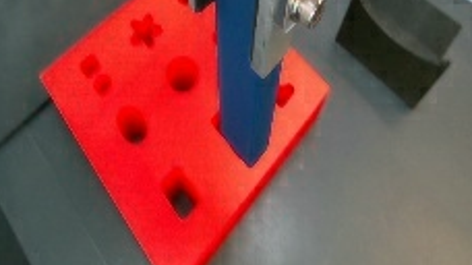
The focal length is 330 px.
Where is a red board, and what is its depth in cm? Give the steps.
Location: (137, 94)
Edge pixels: (76, 45), (257, 193)
Size in pixels = √((257 - 76)² + (193 - 45)²) = 234 px
Real size ≈ 23.8 cm
Depth = focal length · real size / size in pixels = 330 · 23.8 / 234 = 33.6 cm
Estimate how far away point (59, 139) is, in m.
0.381
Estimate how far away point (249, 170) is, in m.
0.319
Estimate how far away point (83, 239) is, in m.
0.337
